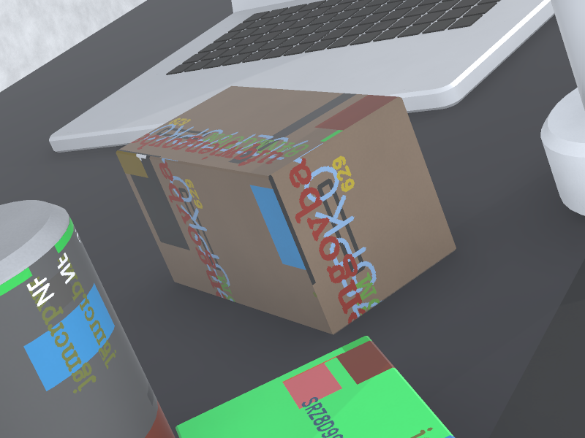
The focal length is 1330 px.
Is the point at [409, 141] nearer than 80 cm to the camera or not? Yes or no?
Yes.
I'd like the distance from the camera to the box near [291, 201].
50.0 cm.
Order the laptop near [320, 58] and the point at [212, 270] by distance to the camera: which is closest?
The point at [212, 270].
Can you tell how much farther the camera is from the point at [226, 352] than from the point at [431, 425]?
16.0 cm.
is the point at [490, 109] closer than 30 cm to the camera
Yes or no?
No.
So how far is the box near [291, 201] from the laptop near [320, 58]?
36.3 cm.
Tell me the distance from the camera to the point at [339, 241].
51.4 cm.
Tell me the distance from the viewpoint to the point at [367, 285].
52.4 cm.
